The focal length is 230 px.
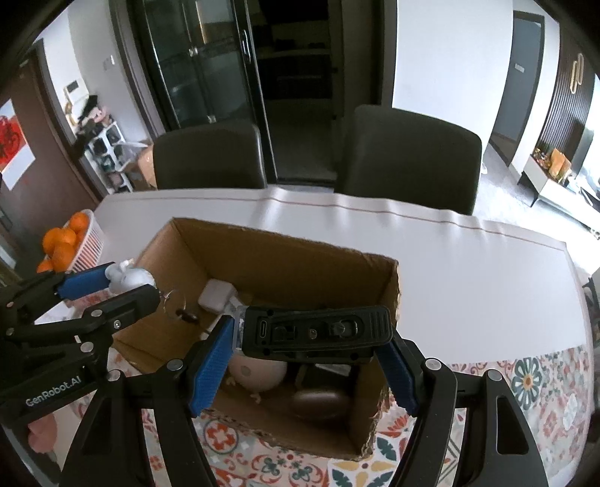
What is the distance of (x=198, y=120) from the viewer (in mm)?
1258

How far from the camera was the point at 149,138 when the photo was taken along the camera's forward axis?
4.117ft

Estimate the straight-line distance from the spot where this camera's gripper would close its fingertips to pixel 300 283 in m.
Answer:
0.108

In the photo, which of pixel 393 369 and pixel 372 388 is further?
pixel 372 388

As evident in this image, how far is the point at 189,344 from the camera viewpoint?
0.278 meters

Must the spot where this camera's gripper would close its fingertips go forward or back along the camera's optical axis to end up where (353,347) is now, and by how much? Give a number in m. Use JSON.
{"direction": "back", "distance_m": 0.037}

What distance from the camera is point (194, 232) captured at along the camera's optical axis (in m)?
0.223

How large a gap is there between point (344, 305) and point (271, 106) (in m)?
1.655

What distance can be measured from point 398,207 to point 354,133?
243 millimetres

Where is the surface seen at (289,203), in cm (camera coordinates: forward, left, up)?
(43.1, 2.7, 10.4)

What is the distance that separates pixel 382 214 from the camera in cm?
39.9

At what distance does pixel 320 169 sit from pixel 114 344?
1694 millimetres

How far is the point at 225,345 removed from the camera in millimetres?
97

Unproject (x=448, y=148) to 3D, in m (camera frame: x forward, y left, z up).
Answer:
(0.446, -0.363, 0.273)

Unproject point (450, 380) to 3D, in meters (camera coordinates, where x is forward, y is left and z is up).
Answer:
(0.060, -0.051, -0.043)

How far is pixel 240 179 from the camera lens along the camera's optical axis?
0.497m

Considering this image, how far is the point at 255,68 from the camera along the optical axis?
907 mm

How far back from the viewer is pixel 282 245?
195 mm

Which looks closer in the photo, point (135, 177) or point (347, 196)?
point (347, 196)

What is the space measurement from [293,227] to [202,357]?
0.333 m

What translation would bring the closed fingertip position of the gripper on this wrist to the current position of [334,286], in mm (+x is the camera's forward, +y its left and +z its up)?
(91, -29, 9)

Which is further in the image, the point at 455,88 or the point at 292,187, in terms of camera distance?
the point at 292,187

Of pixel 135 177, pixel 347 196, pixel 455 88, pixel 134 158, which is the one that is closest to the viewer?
pixel 347 196

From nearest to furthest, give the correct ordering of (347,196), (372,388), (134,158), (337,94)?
1. (372,388)
2. (347,196)
3. (337,94)
4. (134,158)

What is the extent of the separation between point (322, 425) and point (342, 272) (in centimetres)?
16.2

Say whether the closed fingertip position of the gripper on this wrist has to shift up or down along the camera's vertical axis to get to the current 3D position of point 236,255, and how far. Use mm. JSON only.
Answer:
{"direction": "up", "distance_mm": 39}

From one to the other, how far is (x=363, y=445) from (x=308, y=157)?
73.53 inches
